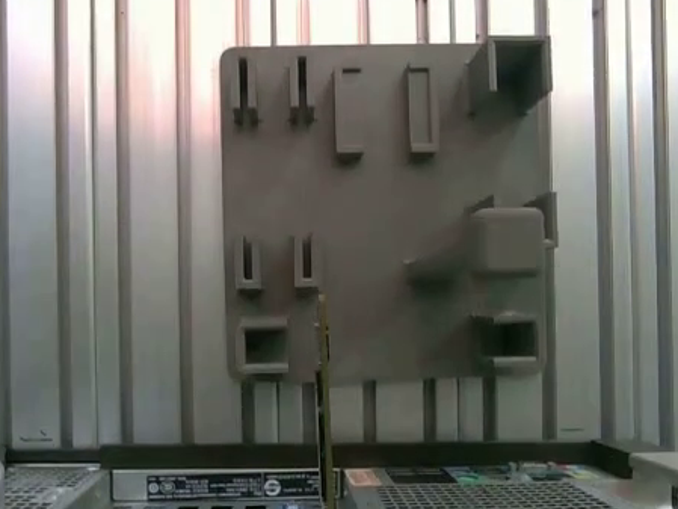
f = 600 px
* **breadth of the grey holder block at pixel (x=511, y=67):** 49 millimeters
